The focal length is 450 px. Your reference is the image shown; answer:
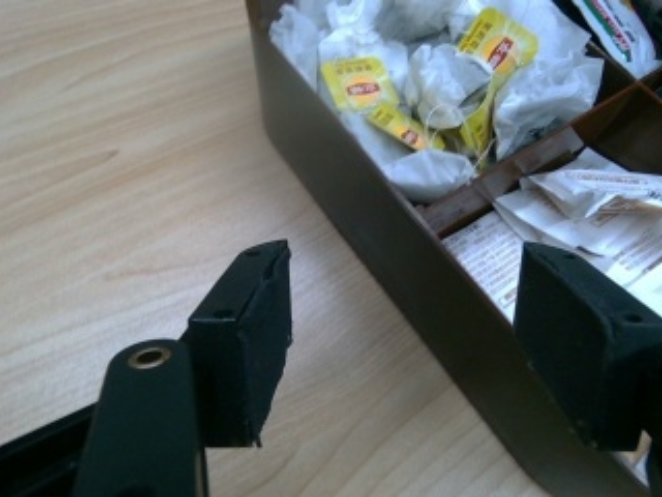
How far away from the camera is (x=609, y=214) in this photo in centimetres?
16.9

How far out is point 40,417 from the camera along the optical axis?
160mm

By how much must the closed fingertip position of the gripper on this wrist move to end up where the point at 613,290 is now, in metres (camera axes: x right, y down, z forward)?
(0.031, 0.000, -0.040)

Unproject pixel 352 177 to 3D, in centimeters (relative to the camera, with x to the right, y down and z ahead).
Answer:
(0.8, -2.4, 15.4)

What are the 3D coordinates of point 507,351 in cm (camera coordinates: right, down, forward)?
(5.0, 2.9, 12.3)

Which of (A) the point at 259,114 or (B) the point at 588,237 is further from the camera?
(A) the point at 259,114

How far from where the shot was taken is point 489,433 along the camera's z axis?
0.163 m

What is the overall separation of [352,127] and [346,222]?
0.128 feet

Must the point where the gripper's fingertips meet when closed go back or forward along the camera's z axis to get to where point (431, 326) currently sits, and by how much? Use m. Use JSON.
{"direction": "forward", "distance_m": 0.048}

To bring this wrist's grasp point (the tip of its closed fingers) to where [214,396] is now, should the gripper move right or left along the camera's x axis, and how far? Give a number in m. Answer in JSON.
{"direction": "left", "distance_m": 0.035}

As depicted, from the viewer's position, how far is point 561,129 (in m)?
0.171

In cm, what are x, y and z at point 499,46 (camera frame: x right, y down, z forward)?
(7.5, -8.9, 19.3)

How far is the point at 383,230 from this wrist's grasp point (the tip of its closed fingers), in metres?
0.045

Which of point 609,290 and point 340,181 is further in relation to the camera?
point 340,181

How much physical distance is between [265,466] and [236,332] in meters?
0.107

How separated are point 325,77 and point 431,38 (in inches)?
2.22

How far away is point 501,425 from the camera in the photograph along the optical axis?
15.2 centimetres

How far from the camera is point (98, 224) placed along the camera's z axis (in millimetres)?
193

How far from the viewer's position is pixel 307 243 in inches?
7.65

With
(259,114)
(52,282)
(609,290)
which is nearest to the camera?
(609,290)

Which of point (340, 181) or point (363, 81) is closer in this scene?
point (340, 181)

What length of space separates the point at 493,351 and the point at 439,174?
0.195 feet

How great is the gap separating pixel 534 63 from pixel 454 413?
0.482ft

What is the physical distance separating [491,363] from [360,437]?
57mm

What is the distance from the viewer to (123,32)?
241 millimetres

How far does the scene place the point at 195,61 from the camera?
0.236m

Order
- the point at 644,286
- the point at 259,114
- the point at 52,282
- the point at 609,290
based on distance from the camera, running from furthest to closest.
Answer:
the point at 259,114 > the point at 52,282 > the point at 644,286 > the point at 609,290
